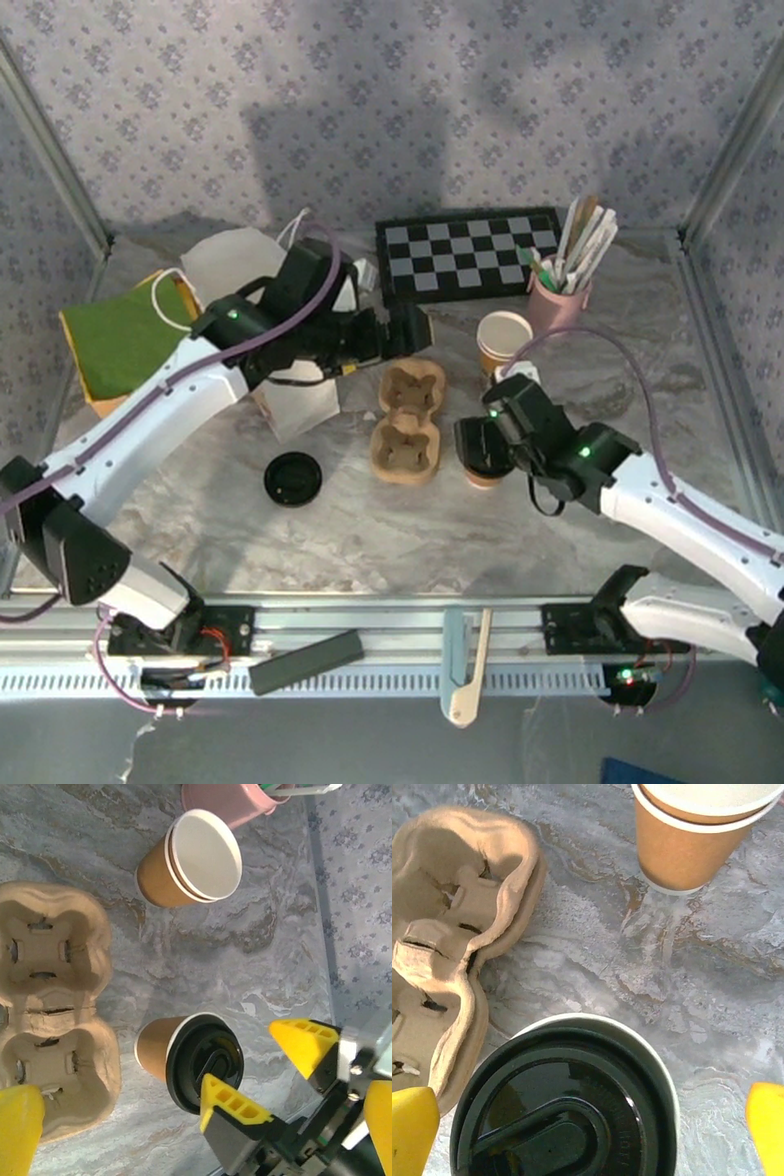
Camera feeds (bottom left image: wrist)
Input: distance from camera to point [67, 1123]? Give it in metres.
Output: About 0.268 metres
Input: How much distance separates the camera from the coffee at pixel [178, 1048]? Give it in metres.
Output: About 0.287 metres
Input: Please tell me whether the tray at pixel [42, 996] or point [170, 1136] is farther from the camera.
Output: Point [170, 1136]
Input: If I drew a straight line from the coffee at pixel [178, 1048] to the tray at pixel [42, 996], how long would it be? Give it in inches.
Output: About 4.8 inches
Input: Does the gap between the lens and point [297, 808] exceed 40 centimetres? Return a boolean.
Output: True
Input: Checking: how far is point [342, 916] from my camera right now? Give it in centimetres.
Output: About 67.5 centimetres
